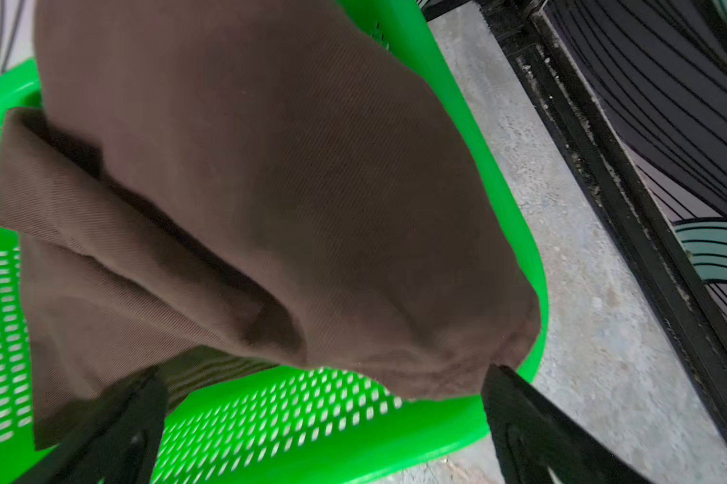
The vertical direction in the image that takes the gripper away from the trousers near (250, 142) is down.
In the image, the sideways direction away from the trousers near (250, 142) for the gripper is right.
